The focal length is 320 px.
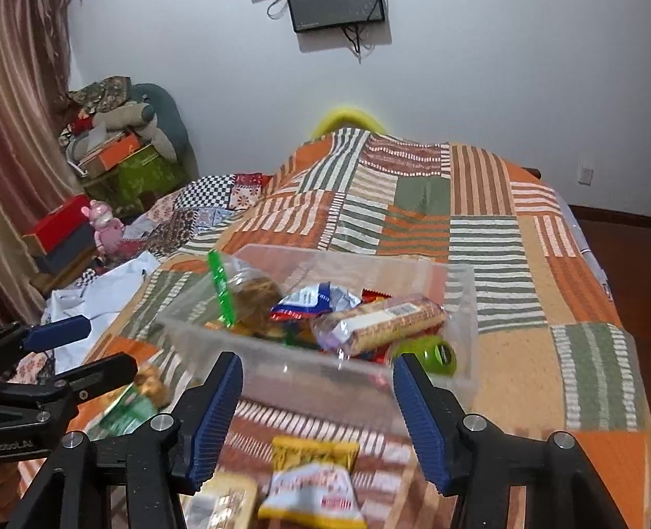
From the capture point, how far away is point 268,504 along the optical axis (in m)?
0.151

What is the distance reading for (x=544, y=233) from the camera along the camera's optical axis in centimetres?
43.7

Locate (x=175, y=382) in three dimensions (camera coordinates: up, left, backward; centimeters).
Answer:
(-12.1, 15.5, -29.1)

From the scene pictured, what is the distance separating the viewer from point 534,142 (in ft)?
4.039

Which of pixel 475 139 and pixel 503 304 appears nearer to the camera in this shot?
pixel 503 304

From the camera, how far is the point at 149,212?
44.31 inches

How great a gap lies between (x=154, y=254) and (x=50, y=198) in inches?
43.77

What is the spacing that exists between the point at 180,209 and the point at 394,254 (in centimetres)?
83.7

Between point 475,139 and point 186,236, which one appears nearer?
point 186,236

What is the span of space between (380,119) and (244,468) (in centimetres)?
147.6

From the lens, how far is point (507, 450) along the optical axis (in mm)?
64

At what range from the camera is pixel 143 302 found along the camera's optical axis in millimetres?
414

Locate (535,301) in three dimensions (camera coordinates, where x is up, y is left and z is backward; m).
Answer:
(-0.039, -0.246, -0.316)

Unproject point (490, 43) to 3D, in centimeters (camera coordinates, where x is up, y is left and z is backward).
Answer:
(96.5, -71.6, -100.6)

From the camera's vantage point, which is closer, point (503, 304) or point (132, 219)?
point (503, 304)

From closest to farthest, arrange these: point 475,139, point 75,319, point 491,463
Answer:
point 491,463 → point 75,319 → point 475,139

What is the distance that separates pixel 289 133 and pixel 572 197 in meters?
1.547

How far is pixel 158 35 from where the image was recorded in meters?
1.229

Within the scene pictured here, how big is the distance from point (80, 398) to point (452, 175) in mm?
656

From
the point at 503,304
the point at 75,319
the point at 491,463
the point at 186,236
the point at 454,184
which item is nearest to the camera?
the point at 491,463

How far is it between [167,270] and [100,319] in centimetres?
36.3

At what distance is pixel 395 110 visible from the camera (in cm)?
133.6

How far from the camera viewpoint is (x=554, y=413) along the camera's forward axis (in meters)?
0.183
